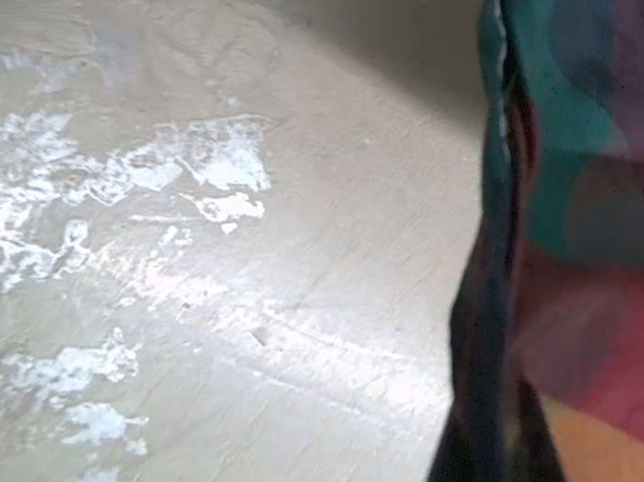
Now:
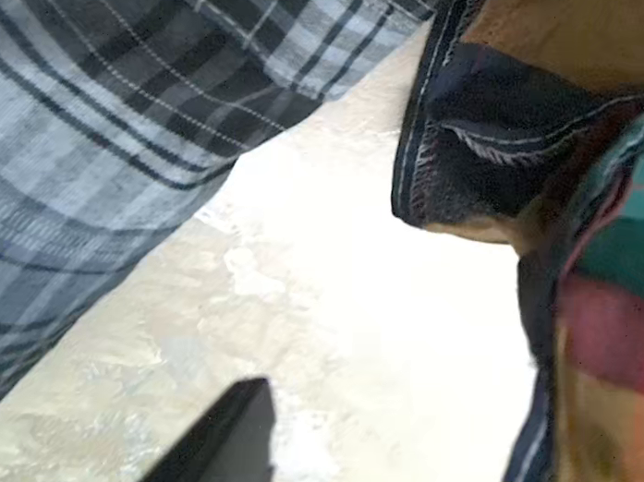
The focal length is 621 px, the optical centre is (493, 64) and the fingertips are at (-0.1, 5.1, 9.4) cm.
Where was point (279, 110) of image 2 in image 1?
out of view
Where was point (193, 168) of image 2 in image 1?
out of view
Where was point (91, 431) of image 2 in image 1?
[1, 135]
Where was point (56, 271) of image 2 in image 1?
out of view
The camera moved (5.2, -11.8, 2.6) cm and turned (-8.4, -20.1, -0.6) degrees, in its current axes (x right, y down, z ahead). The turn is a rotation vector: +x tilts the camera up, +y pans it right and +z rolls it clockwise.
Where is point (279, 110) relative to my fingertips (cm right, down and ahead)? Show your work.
Same point in image 1: out of view, so can't triangulate
Estimated depth ~ 13.7 cm
Right of the camera = (x - centre x) * depth / focal length = (279 - 493) * 13.7 / 621 = -4.7 cm
Down from the camera = (y - centre y) * depth / focal length = (110 - 64) * 13.7 / 621 = 1.0 cm
Offset = (right, down, depth) - fingertips = (-4.7, 1.0, 13.7) - (-0.1, 5.1, 9.4) = (-4.6, -4.1, 4.3) cm
Would closing now pinch that exact spot? no
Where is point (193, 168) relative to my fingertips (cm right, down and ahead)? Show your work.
Same point in image 1: out of view, so can't triangulate
Estimated depth ~ 13.3 cm
Right of the camera = (x - centre x) * depth / focal length = (193 - 493) * 13.3 / 621 = -6.4 cm
Down from the camera = (y - centre y) * depth / focal length = (168 - 64) * 13.3 / 621 = 2.2 cm
Offset = (right, down, depth) - fingertips = (-6.4, 2.2, 13.3) - (-0.1, 5.1, 9.4) = (-6.3, -2.9, 3.9) cm
Would closing now pinch that exact spot? no
